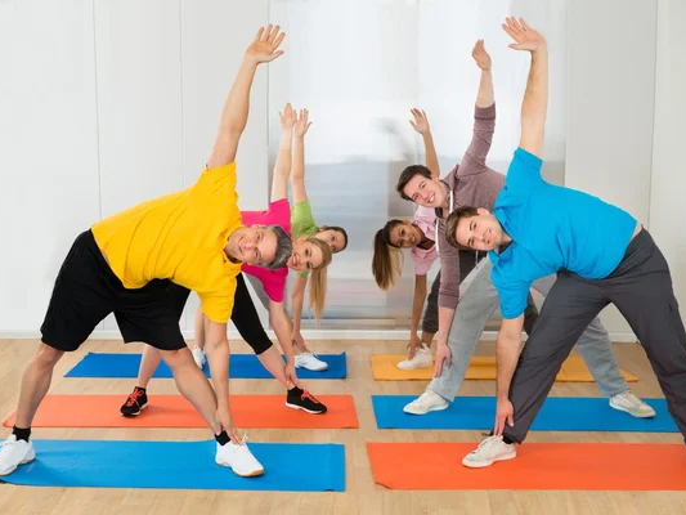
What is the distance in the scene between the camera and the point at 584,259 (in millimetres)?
2951

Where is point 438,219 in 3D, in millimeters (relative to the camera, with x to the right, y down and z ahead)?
(441, -176, 3824)

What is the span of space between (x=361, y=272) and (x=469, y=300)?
6.01 feet

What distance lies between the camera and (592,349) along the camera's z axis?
3740mm

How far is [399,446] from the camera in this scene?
337 cm

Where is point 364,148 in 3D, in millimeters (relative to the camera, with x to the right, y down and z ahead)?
(141, -701, 5322)

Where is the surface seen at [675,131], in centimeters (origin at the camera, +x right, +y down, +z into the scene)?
(191, -72, 476)

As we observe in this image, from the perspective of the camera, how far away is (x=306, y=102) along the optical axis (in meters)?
5.28

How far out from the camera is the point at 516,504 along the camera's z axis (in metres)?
2.84

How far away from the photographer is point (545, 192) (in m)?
2.95

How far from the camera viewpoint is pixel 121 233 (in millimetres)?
2900

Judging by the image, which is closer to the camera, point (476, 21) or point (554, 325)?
point (554, 325)

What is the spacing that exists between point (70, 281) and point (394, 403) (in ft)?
5.52

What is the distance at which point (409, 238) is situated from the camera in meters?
4.21

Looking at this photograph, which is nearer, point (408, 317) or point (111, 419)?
point (111, 419)

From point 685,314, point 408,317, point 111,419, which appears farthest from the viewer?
point 408,317

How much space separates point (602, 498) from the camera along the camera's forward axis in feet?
9.45

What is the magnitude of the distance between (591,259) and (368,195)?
2541mm

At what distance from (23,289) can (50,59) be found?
145cm

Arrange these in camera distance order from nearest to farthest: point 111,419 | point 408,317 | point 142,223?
point 142,223, point 111,419, point 408,317

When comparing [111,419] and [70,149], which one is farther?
[70,149]

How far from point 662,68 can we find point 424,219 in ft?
6.17

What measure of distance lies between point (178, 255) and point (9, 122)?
9.33 feet
